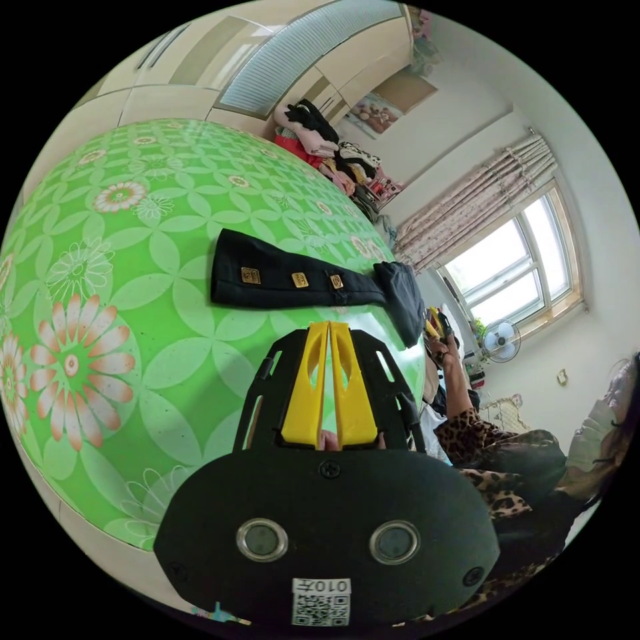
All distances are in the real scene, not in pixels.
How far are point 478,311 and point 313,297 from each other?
288.3 cm

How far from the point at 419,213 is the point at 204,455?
2.142 meters

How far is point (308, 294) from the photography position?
22.4cm

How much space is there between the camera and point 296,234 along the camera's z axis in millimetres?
308

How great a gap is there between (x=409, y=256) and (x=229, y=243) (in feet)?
6.392

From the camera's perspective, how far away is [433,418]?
0.915 m

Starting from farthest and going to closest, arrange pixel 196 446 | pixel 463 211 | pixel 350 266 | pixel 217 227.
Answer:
pixel 463 211 → pixel 350 266 → pixel 217 227 → pixel 196 446

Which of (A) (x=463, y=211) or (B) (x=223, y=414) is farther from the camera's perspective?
(A) (x=463, y=211)

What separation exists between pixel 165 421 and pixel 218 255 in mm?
156

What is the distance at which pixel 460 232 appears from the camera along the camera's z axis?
4.599 ft

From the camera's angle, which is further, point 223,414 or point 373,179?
point 373,179

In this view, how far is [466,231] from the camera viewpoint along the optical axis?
1.377 meters

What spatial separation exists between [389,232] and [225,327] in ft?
6.205

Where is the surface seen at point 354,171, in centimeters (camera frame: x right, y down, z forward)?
(27.6, -133.5, 126.7)

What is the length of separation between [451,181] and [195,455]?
90.12 inches

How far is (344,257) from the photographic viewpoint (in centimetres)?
38.9

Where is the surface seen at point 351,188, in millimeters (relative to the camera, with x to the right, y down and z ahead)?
(247, -1181, 1336)

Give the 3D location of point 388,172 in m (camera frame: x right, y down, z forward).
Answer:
(0.689, -1.609, 1.487)

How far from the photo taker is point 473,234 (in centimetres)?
137.3

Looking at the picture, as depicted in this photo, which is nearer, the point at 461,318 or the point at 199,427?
the point at 199,427

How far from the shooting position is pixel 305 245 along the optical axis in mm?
311

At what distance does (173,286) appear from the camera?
0.140 meters

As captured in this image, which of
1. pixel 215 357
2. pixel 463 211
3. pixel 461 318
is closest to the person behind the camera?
pixel 215 357
